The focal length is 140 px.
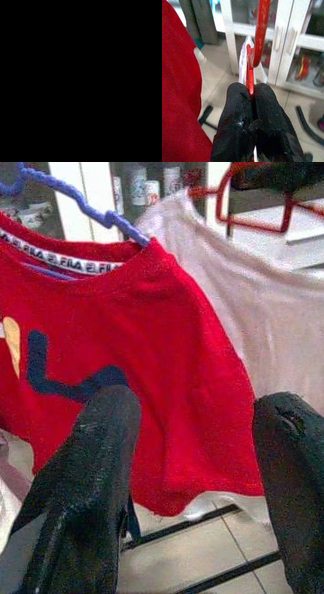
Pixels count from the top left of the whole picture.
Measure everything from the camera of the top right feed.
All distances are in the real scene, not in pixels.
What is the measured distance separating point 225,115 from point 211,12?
117.8 centimetres

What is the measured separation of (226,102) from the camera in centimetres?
7.5

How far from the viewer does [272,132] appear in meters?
0.059

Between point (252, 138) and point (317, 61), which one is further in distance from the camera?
point (317, 61)

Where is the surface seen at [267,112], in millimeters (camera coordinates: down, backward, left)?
(15, -66, -12)

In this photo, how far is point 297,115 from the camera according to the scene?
0.930m

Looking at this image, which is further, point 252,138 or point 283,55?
point 283,55

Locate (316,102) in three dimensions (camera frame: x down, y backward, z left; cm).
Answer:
(15.2, -96.5, -51.5)

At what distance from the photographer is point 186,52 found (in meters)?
0.390

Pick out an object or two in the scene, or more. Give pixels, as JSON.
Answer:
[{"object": "red hanger", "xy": [258, 36]}]

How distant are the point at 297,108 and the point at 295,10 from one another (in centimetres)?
61.9

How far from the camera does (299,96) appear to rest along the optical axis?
3.316 ft

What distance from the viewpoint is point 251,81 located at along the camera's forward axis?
0.296ft

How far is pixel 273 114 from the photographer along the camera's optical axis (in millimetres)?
65

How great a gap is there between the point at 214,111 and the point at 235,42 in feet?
1.627

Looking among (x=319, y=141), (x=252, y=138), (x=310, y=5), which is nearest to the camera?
(x=252, y=138)

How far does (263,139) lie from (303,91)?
0.999 m

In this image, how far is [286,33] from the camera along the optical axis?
70.7cm
